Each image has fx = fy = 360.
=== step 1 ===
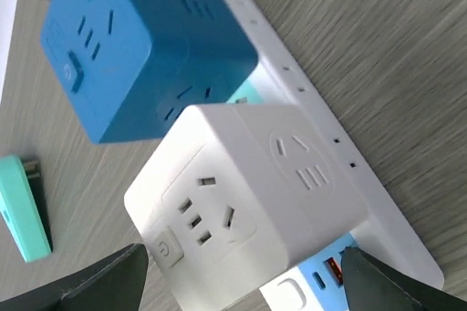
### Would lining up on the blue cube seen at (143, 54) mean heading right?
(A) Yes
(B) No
B

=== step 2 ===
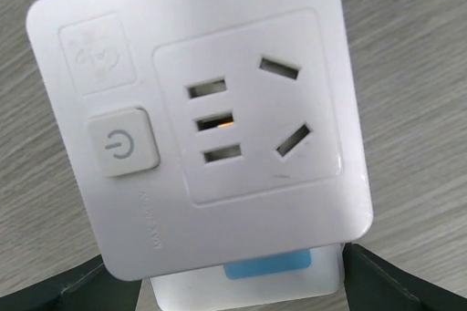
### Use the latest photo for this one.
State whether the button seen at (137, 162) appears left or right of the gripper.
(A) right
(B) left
B

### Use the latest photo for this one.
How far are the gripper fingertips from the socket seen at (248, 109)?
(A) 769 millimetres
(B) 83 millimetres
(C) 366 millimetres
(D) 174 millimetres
B

